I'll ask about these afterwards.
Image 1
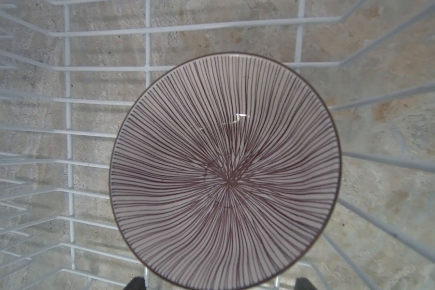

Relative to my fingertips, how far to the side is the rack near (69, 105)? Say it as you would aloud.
left by fifteen centimetres
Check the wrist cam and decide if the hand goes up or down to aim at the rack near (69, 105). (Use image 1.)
up
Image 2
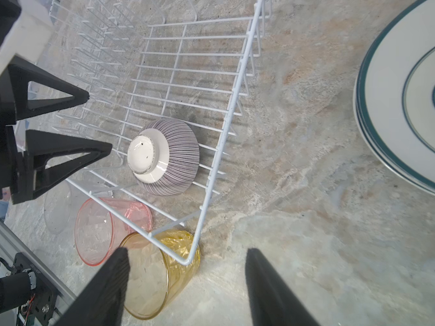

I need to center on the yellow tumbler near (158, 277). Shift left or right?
left
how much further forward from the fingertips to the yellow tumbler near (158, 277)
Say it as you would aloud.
eight centimetres
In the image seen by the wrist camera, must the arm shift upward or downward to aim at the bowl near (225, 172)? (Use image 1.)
up
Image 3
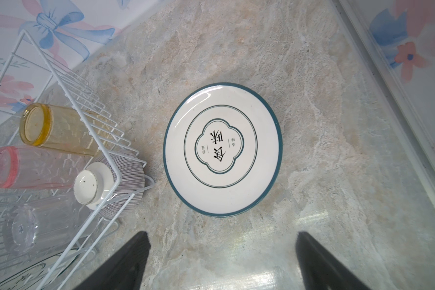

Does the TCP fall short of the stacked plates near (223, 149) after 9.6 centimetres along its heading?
yes
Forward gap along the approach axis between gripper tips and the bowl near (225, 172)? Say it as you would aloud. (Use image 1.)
seven centimetres
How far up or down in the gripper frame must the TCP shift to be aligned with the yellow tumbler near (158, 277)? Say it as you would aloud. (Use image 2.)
down by fourteen centimetres
